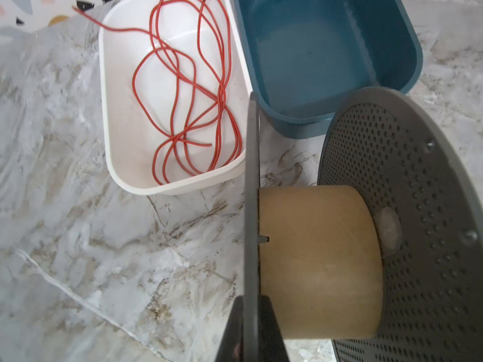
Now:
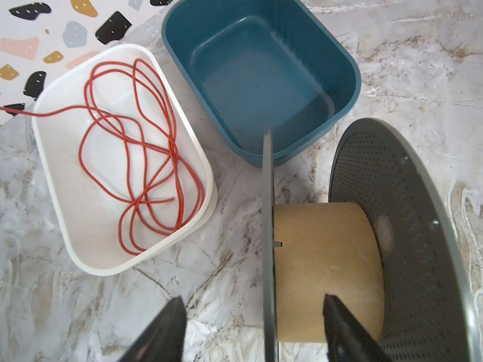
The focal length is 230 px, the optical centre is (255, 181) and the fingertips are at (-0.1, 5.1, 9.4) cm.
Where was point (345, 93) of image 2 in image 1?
[397, 83]
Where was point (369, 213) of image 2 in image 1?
[369, 201]
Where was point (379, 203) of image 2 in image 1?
[384, 193]
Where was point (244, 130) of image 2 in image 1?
[281, 94]
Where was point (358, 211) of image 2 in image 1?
[356, 198]
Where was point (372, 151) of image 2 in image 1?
[380, 130]
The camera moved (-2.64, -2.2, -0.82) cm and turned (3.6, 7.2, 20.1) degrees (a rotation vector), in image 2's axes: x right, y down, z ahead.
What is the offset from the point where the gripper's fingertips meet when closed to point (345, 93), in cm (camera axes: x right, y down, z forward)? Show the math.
Same point in image 1: (397, 83)
Lens distortion: small, but non-square pixels can throw off triangulation
Depth ≈ 27.5 cm
Right of the camera ≈ 10.8 cm
Down from the camera ≈ -9.8 cm
Offset = (right, down, depth) - fingertips = (10.8, -9.8, 27.5) - (-0.1, 5.1, 9.4) = (10.9, -14.9, 18.1) cm
Would the fingertips close on that exact spot? no
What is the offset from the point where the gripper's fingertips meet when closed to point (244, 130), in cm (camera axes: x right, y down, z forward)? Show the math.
Same point in image 1: (281, 94)
Lens distortion: small, but non-square pixels can throw off triangulation
Depth ≈ 30.6 cm
Right of the camera ≈ -1.5 cm
Down from the camera ≈ -6.3 cm
Offset = (right, down, depth) - fingertips = (-1.5, -6.3, 30.6) - (-0.1, 5.1, 9.4) = (-1.4, -11.4, 21.2) cm
Would the fingertips close on that exact spot? no
